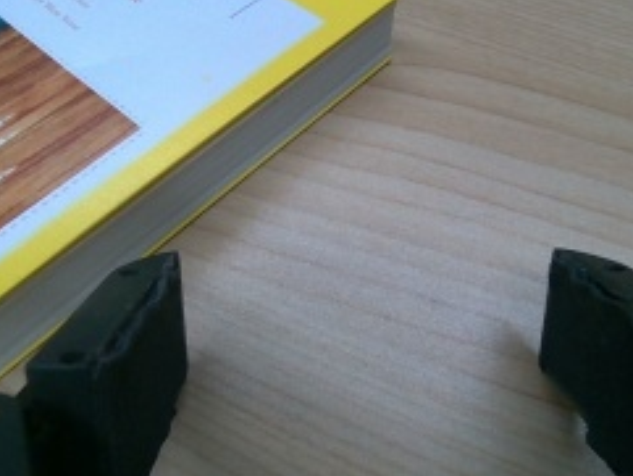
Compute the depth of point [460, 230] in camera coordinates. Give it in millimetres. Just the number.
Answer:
124
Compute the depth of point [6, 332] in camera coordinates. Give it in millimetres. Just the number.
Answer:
101
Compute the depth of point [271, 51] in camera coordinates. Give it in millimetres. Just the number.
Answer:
125
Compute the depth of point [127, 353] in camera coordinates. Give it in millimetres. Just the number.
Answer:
67
